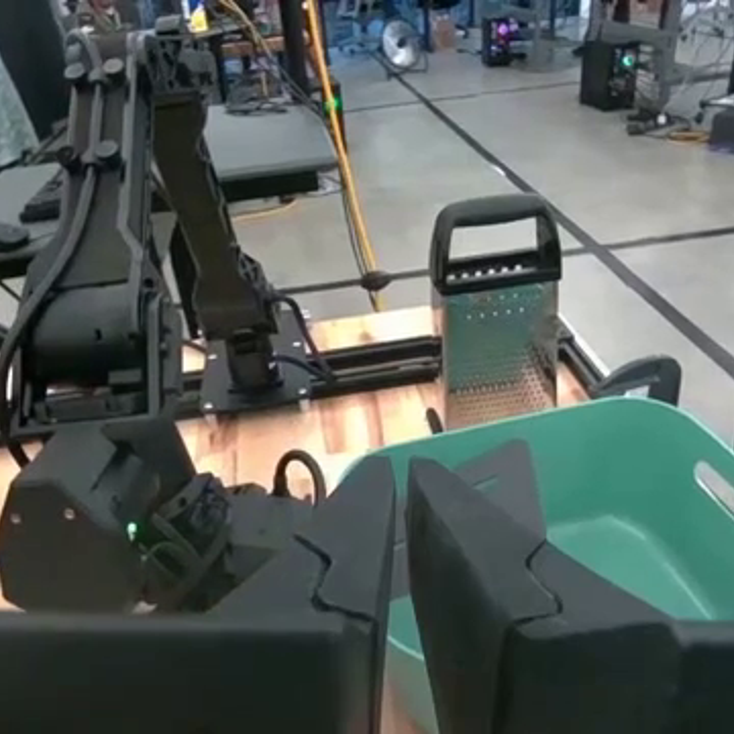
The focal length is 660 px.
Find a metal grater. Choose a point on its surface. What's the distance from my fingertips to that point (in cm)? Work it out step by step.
Where the fingertips would meet: pixel (409, 485), depth ≈ 10.9 cm
Metal grater: pixel (494, 288), depth ≈ 59.0 cm
Ahead = object depth - fingertip depth = 59.0 - 10.9 = 48.1 cm
Right of the fingertips ≈ 12.3 cm
Down from the fingertips ≈ -9.4 cm
Total distance = sqrt(ahead^2 + right^2 + down^2) = sqrt(48.1^2 + 12.3^2 + (-9.4)^2) = 50.5 cm
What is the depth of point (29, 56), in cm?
481.3
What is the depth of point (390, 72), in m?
6.841
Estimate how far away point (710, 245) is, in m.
2.951
